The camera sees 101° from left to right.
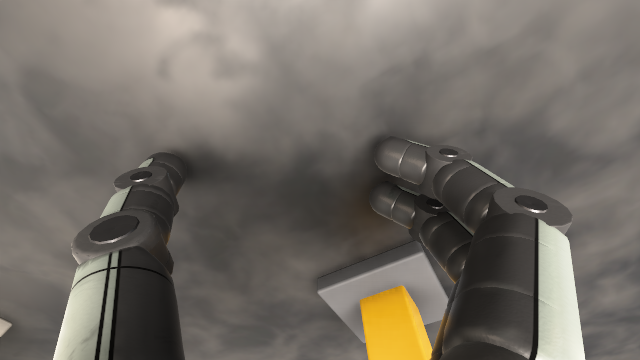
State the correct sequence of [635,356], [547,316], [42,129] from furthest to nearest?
[635,356]
[42,129]
[547,316]

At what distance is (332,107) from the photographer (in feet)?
0.390

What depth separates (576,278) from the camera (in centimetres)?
18.0

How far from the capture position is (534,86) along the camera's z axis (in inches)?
4.52

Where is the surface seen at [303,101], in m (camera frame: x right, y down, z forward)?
(-0.007, -0.034, 0.117)

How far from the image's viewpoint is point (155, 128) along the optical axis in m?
0.123

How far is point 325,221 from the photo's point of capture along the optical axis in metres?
0.152

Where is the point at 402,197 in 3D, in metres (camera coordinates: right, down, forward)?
(0.036, 0.008, 0.116)

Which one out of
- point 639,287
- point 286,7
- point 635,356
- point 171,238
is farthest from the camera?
point 635,356

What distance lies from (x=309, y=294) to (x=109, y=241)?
14.0 centimetres

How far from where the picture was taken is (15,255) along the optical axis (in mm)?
164

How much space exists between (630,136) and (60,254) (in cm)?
31.6

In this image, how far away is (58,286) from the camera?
17.9 centimetres

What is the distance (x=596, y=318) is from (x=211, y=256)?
0.944ft

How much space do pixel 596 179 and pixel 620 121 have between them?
0.104ft

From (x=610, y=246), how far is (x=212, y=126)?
0.793 ft

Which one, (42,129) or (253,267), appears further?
(253,267)

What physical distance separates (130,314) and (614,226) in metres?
0.234

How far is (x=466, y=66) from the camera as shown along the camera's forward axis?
0.362 ft

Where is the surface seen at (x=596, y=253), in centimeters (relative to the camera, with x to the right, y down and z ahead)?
(17.4, 4.6, 16.8)

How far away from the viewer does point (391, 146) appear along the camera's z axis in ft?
0.357

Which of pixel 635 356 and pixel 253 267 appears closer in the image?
pixel 253 267

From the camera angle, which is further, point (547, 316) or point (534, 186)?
point (534, 186)
